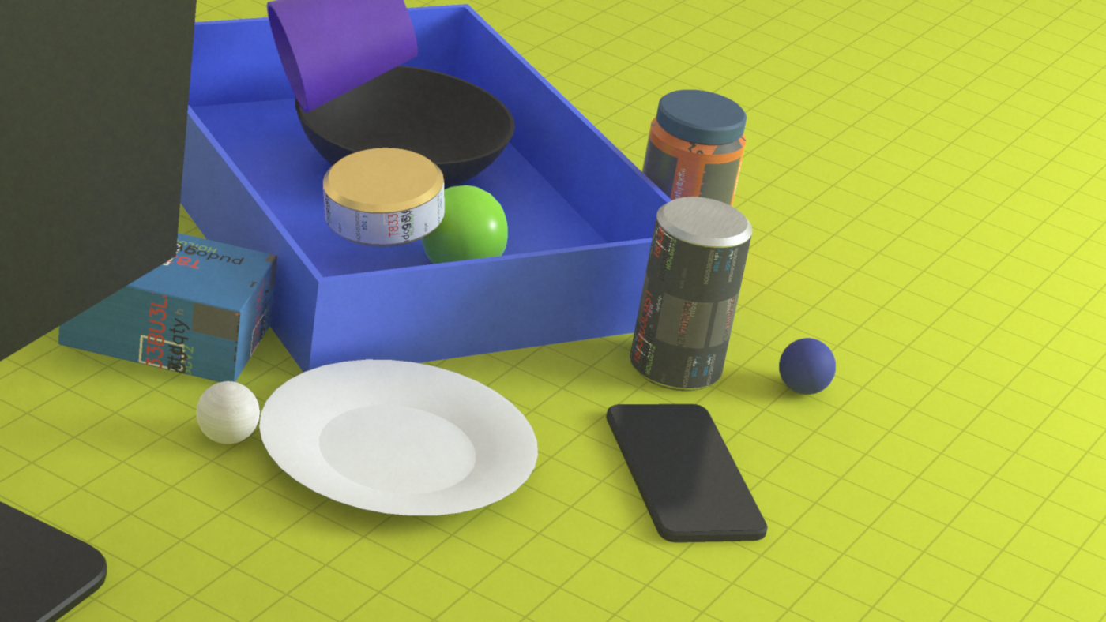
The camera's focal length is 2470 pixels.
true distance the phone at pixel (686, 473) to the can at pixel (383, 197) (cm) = 30
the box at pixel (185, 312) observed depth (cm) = 161
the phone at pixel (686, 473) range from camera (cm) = 161
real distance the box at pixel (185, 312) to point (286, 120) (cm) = 39
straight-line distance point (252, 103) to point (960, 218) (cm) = 58
